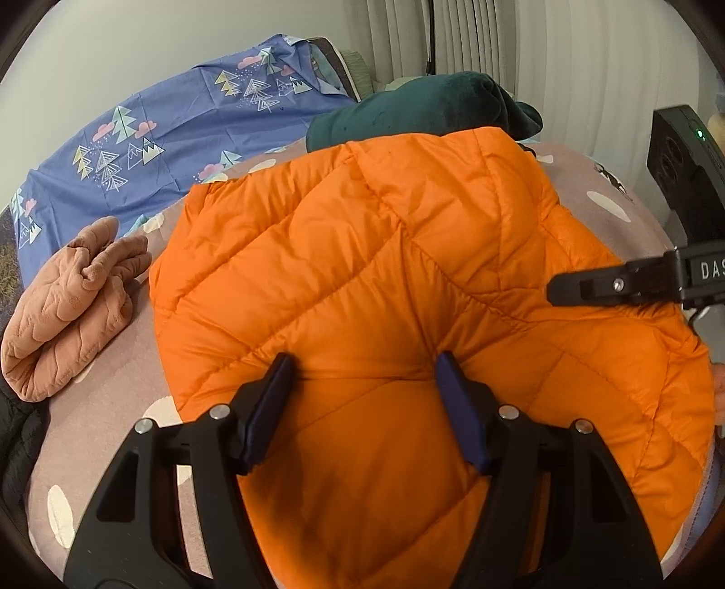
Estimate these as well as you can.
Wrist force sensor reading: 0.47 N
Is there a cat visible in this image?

No, there is no cat visible in this image.

is the green garment at (431, 108) closer than 10 centimetres to the camera
Answer yes or no.

no

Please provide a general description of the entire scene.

A quilted orange item fills the centre of the view, with black gripper jaws in front of it and another black device at the right. It is above a dusky pink surface with pale spots, on which a folded peach-coloured item and a dark teal item also rest. A blue fabric printed with trees and clouds lies towards the back, and pale curtains hang behind.

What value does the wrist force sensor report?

0.47 N

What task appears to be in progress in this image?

A quilted orange item is being handled with grippers, possibly in order to fold it.

what is distance of the orange puffer jacket at (408, 271) to the camera
In centimetres, please.

11 centimetres

